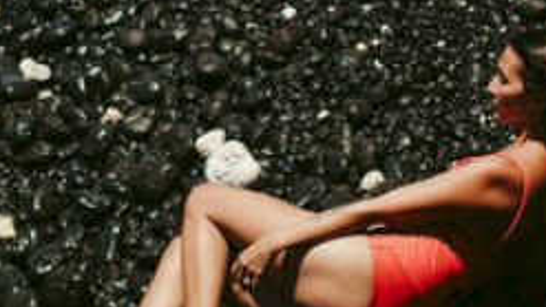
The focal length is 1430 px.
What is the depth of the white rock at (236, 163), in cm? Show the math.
Opposite edges: (204, 167), (261, 167)
Physical size ≈ 29.3 cm
Size in the image = 261 - 204 = 57 px
Distance from the camera = focal length * physical size / size in the image = 1430 * 29.3 / 57 = 735.1 cm
